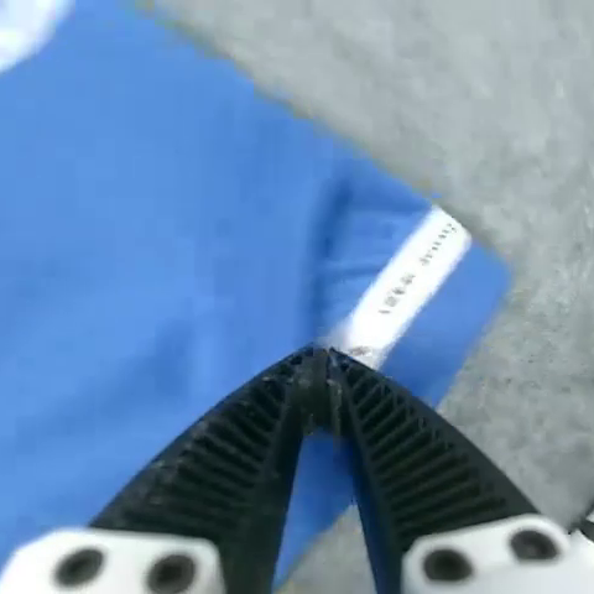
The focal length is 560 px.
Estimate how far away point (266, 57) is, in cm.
14.0
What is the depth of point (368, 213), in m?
0.147
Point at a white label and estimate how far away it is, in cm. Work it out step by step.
Pixel: (404, 279)
Edge pixels: (380, 272), (423, 306)
Apparent size = sqrt((423 - 380)^2 + (306 - 272)^2) = 55 px
Actual size ≈ 1.5 cm
Depth = focal length * actual size / apparent size = 560 * 1.5 / 55 = 15.3 cm
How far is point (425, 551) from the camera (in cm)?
7.5
